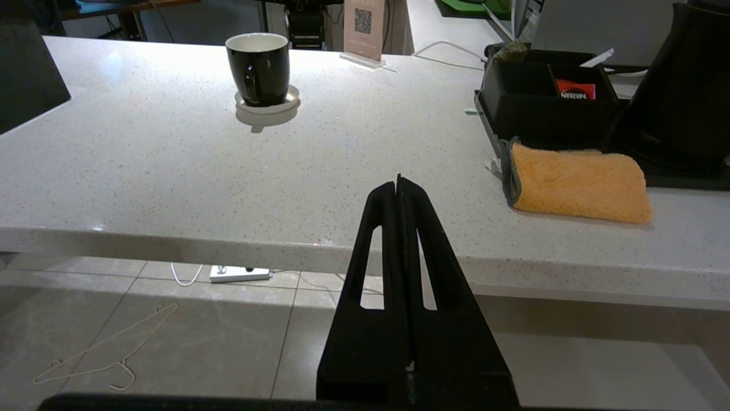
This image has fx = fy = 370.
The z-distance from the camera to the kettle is 45 centimeters.
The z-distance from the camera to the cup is 51 centimeters.
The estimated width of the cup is 8 centimeters.
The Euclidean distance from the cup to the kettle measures 55 centimeters.
